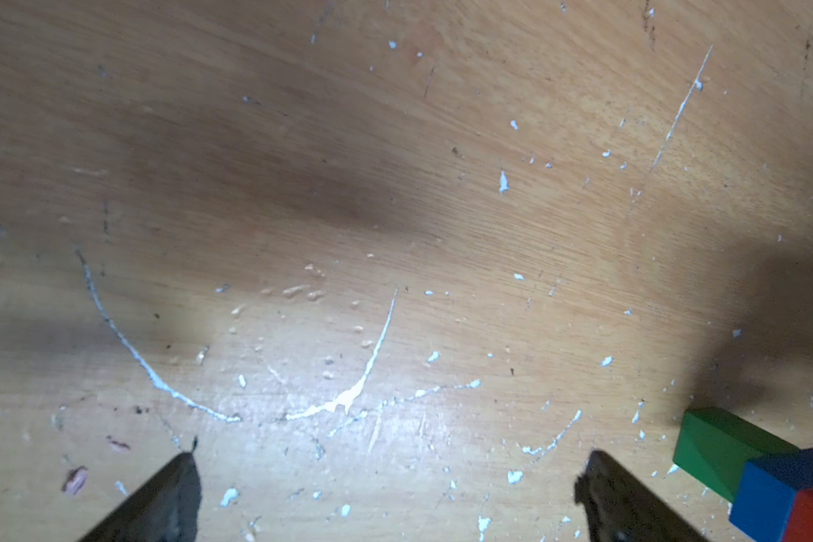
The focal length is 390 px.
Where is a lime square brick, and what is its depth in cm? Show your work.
Position in the image: (721, 440)
Edge pixels: (712, 489), (747, 421)
Size in the image = √((747 - 712)² + (489 - 421)²) = 76 px
Real size ≈ 4.1 cm
Depth = focal length · real size / size in the image = 390 · 4.1 / 76 = 21.0 cm
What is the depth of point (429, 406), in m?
0.163
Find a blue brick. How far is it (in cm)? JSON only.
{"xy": [775, 475], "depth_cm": 17.9}
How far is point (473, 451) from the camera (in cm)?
17.6
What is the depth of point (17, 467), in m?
0.115
